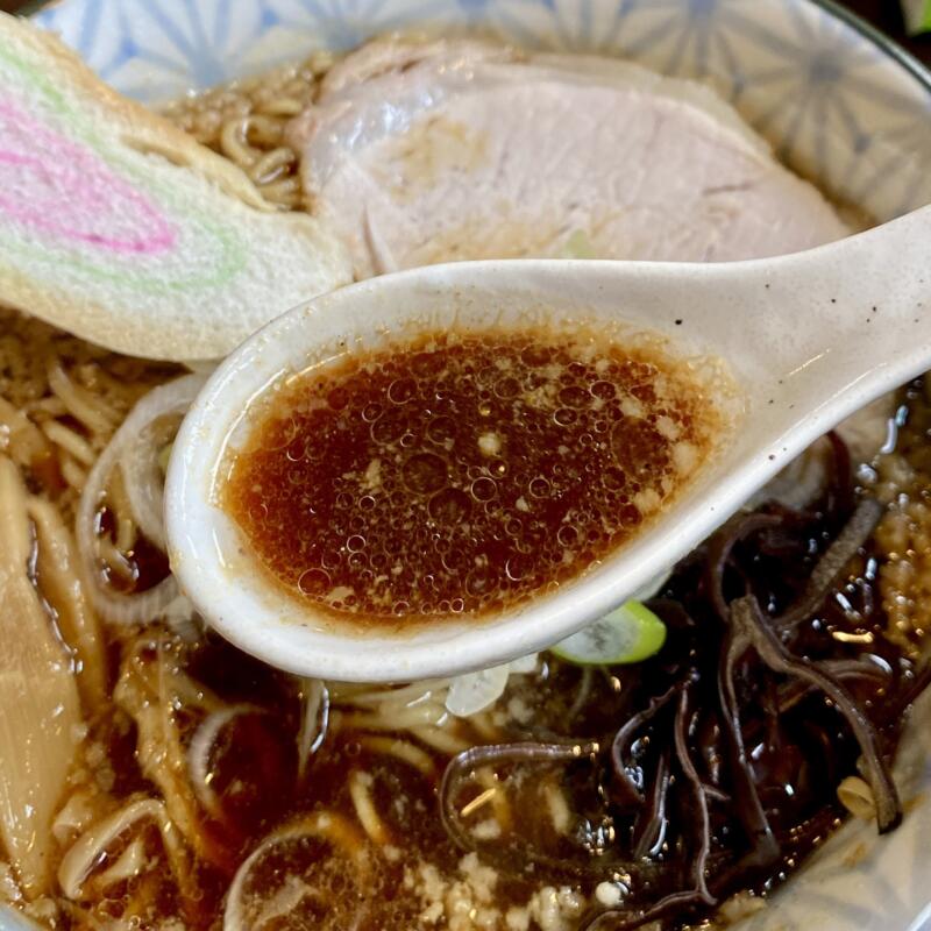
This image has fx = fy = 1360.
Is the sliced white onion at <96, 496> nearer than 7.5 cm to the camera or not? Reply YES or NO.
NO

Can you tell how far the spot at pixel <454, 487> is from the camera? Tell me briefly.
About 15.4 cm.

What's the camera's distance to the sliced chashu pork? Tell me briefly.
It's about 19.3 cm away.

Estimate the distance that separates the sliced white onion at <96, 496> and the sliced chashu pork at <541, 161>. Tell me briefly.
Around 7.7 cm.

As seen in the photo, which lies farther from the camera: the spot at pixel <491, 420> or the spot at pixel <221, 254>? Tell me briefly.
Looks like the spot at pixel <221, 254>.

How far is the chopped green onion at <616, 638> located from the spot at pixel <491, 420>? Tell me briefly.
Estimated: 3.1 cm.

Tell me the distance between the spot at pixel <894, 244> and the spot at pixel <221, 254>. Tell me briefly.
It's about 8.7 cm.

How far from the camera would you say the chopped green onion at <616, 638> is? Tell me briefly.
That's 16.5 cm.

